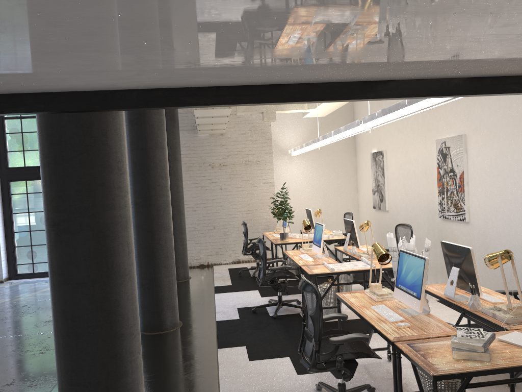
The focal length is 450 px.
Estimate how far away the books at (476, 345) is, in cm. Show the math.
Endpoints: (451, 336), (493, 341)
Real size: about 26.1 cm
Size in the image = sqrt((493 - 451)^2 + (341 - 336)^2) = 42 px
Distance from the camera = focal length * real size / size in the image = 450 * 26.1 / 42 = 279.6 cm
